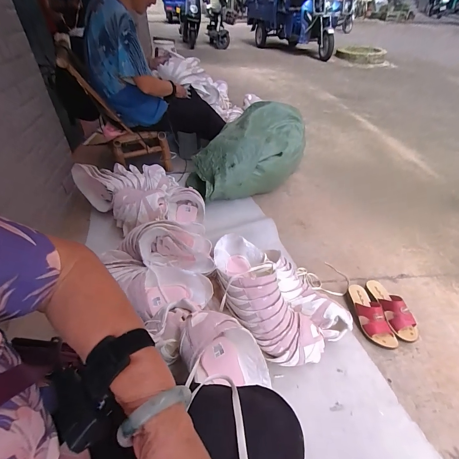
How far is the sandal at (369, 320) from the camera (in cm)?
91.9
